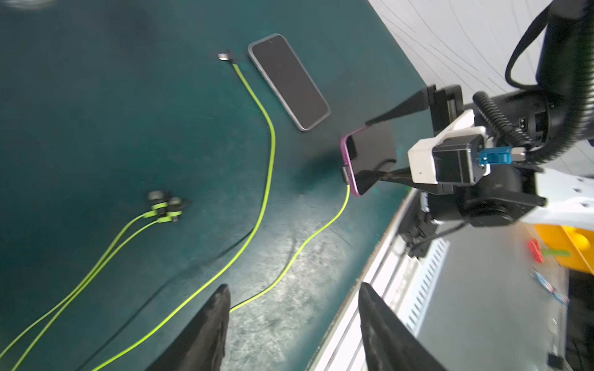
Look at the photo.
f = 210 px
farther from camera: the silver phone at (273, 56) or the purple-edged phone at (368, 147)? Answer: The silver phone.
